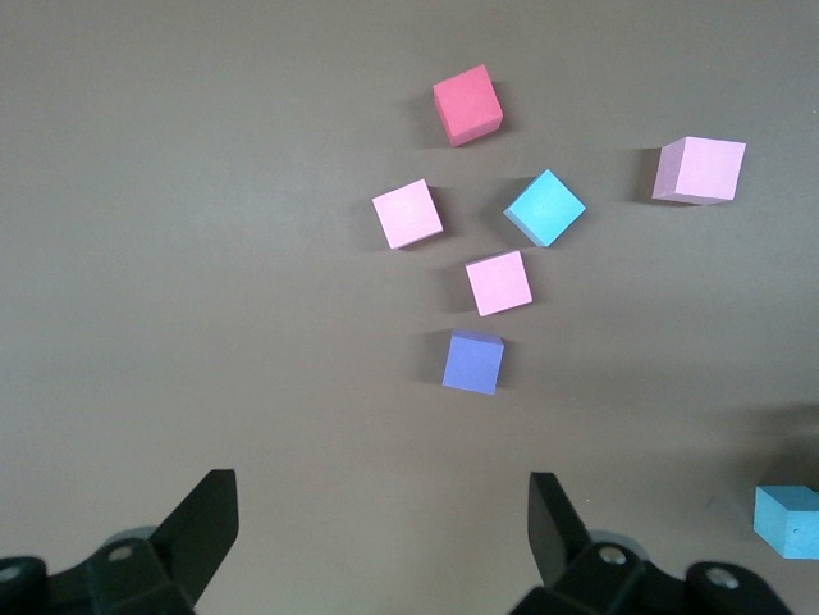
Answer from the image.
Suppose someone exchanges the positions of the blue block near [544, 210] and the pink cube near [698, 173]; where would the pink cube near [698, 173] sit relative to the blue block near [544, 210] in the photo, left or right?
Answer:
left
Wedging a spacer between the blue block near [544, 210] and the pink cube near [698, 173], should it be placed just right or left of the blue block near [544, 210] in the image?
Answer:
right
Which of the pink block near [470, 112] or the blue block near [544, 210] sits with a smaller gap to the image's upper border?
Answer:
the pink block
